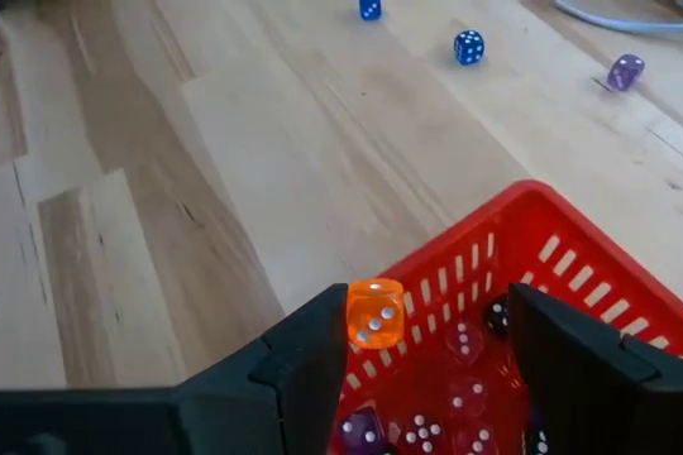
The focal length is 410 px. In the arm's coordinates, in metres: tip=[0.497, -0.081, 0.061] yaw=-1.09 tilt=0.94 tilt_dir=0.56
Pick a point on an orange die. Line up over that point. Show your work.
Orange die: pixel (376, 314)
Where the gripper would land: (438, 356)
Offset right in the picture ≈ -0.015 m
Offset up in the picture ≈ -0.007 m, ignoring height (the point only appears above the landing spot because of the viewpoint)
Picture right, in the arm's axes = (cos(yaw), sin(yaw)) = (cos(-1.09), sin(-1.09)) = (0.462, -0.887)
Picture up, in the arm's axes = (-sin(yaw), cos(yaw)) = (0.887, 0.462)
Move = offset right * picture right + offset up * picture up = -0.015 * (0.462, -0.887) + (-0.007) * (0.887, 0.462) = (-0.013, 0.010) m
Target = tip + move = (0.497, -0.081) + (-0.013, 0.010) = (0.484, -0.071) m
Distance to move = sqrt((-0.013)^2 + 0.010^2) = 0.016 m
Lined up already (within 0.02 m)? 0.016 < 0.02, so yes
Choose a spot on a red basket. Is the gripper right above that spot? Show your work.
Red basket: pixel (577, 273)
Where the gripper would land: (438, 356)
Offset right in the picture ≈ 0.048 m
Offset up in the picture ≈ 0.017 m
Picture right, in the arm's axes = (cos(yaw), sin(yaw)) = (cos(-1.09), sin(-1.09)) = (0.462, -0.887)
Picture up, in the arm's axes = (-sin(yaw), cos(yaw)) = (0.887, 0.462)
Move = offset right * picture right + offset up * picture up = 0.048 * (0.462, -0.887) + 0.017 * (0.887, 0.462) = (0.037, -0.035) m
Target = tip + move = (0.497, -0.081) + (0.037, -0.035) = (0.534, -0.116) m
Distance to move = sqrt(0.037^2 + (-0.035)^2) = 0.051 m
Lined up (within 0.02 m)? 0.051 >= 0.02, so no
